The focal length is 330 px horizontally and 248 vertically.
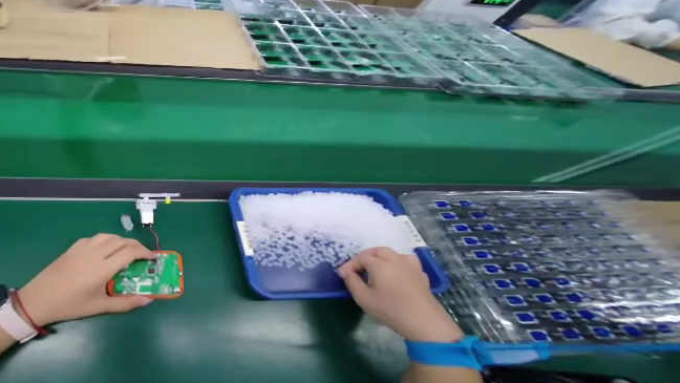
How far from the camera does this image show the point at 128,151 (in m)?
0.787

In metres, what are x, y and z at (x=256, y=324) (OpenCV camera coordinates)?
(-0.078, 0.185, 0.361)

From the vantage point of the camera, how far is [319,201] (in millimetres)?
470

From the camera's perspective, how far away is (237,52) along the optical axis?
2.126ft

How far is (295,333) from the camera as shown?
37.9 cm

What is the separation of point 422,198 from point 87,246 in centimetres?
42.2

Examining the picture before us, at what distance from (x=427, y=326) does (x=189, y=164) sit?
80.7 cm

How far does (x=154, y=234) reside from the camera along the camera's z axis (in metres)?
0.334

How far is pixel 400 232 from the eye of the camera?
1.641 ft

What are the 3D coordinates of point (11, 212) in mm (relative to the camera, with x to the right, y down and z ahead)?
(-422, 47, 318)

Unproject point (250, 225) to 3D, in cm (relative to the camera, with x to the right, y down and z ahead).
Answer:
(-9.5, 5.7, 40.6)

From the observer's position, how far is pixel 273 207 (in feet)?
1.421

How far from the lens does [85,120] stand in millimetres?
657

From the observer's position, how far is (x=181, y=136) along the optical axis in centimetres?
81.3
